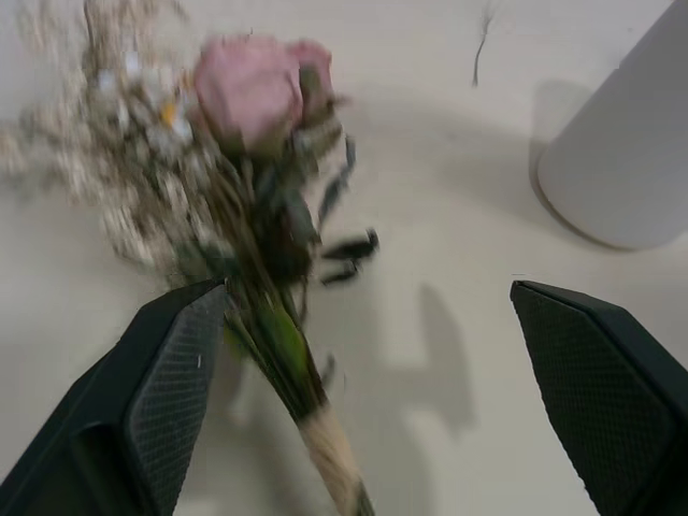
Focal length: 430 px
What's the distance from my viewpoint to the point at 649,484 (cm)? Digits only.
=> 6
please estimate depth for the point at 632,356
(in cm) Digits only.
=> 7
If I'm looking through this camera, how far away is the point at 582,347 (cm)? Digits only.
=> 8
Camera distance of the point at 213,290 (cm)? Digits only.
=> 9
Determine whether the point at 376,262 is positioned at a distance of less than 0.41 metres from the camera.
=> Yep.
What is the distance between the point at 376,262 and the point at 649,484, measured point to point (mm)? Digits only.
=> 130
